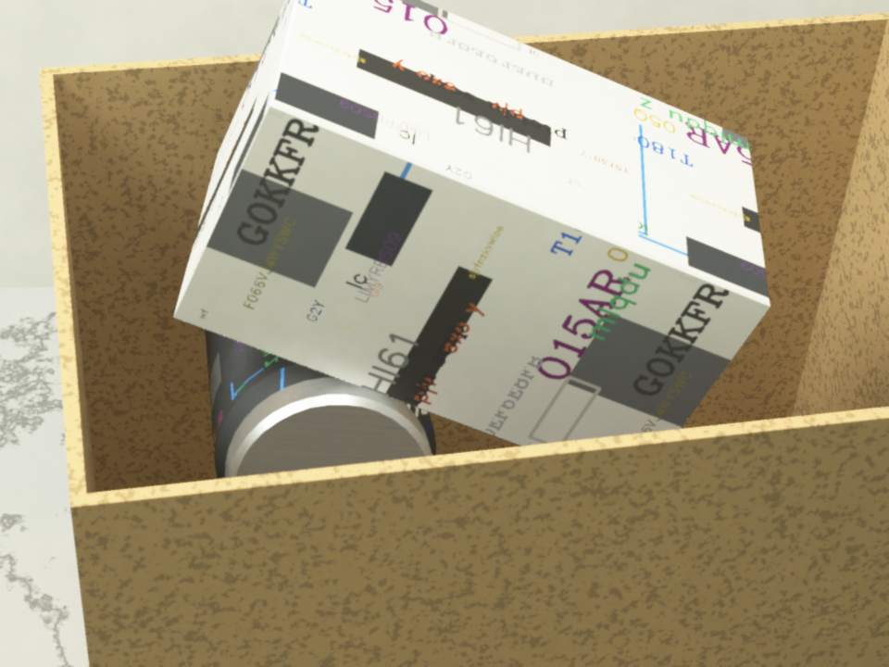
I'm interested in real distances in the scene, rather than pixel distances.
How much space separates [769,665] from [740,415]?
0.23 meters

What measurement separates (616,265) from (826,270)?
24.2 cm

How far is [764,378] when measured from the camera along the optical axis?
2.486ft

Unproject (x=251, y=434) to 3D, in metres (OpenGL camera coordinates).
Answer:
(-0.056, -0.030, -0.532)

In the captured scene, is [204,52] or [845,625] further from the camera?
[204,52]

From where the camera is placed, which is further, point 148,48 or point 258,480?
point 148,48

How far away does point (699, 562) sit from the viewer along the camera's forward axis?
0.52 meters

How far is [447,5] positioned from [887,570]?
52.6 cm

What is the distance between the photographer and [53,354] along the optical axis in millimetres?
820

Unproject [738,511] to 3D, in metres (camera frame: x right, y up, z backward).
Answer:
(0.081, -0.049, -0.504)

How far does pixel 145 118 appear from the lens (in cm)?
61.4

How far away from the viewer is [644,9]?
0.99 metres

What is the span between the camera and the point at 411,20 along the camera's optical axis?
0.54m

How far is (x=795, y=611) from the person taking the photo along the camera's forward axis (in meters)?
0.54

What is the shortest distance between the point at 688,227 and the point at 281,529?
0.481 ft

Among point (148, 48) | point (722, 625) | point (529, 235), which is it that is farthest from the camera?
point (148, 48)

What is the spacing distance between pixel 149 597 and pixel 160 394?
0.736 feet

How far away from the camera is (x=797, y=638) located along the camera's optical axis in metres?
0.55

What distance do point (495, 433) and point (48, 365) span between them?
32.9 cm

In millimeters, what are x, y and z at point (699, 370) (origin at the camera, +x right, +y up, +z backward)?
(74, -11, -527)

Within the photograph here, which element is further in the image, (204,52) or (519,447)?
(204,52)

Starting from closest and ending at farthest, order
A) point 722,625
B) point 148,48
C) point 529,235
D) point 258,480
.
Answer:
point 258,480, point 529,235, point 722,625, point 148,48

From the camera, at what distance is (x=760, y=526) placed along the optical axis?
20.08 inches
